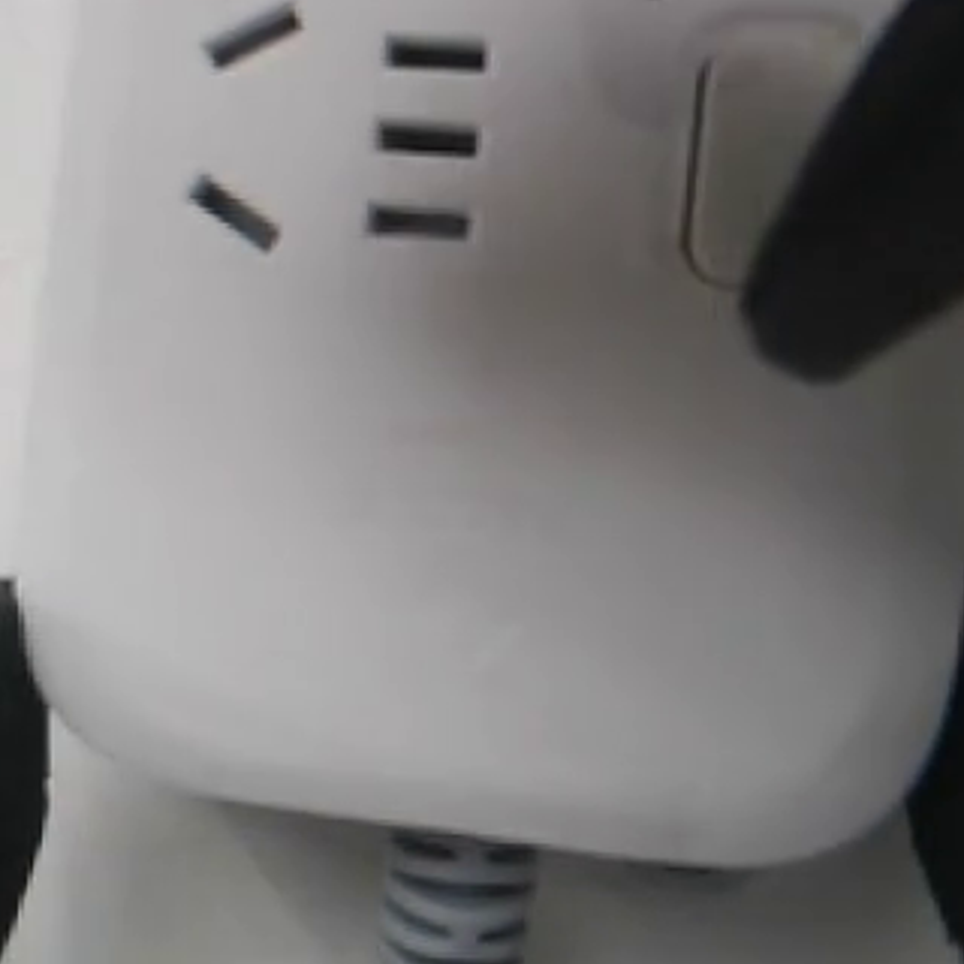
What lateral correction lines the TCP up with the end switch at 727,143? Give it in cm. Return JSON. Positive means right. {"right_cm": 1.6}
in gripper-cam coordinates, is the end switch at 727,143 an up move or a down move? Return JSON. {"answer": "up"}
